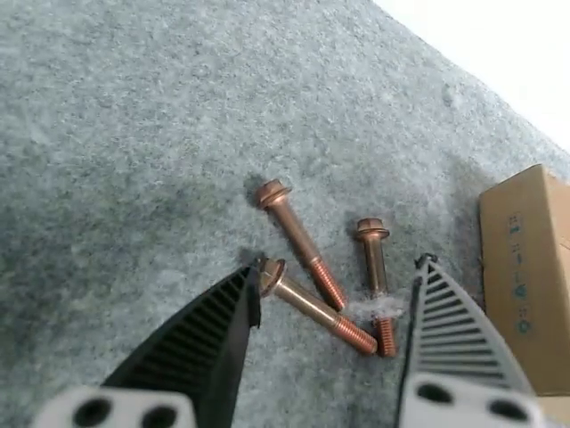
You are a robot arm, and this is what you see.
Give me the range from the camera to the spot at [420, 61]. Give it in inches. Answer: 15.9 inches.
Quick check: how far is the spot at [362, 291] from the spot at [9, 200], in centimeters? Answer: 17.9 centimeters.
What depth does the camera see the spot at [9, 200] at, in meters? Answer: 0.165 meters.
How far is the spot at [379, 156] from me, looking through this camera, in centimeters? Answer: 30.1 centimeters.
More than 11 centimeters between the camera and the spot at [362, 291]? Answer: Yes.
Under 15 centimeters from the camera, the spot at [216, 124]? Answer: No.
